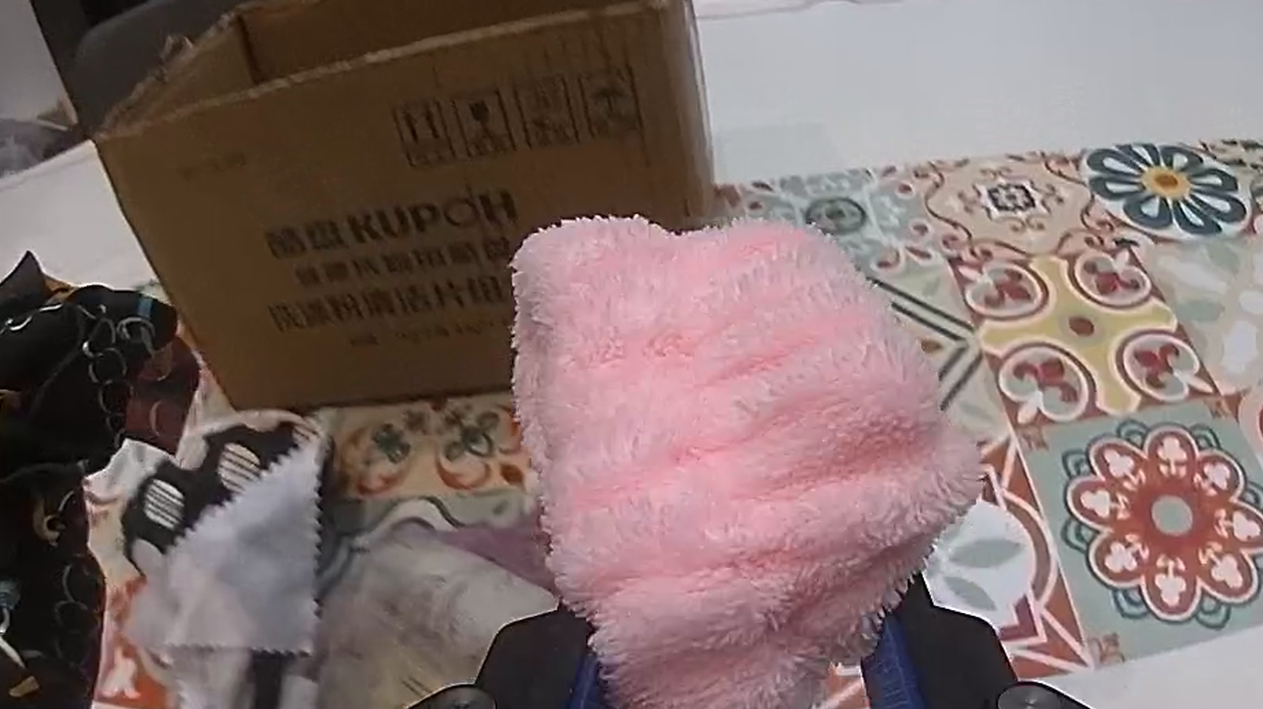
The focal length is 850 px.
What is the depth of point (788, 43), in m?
0.583
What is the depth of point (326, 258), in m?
0.291
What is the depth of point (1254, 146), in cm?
43.2
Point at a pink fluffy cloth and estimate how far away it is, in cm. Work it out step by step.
Location: (731, 454)
Endpoints: (546, 546), (931, 362)
Apparent size = √((931 - 546)² + (546 - 362)²) = 427 px
Physical size ≈ 5.1 cm
Distance = focal length · physical size / apparent size = 850 · 5.1 / 427 = 10.2 cm
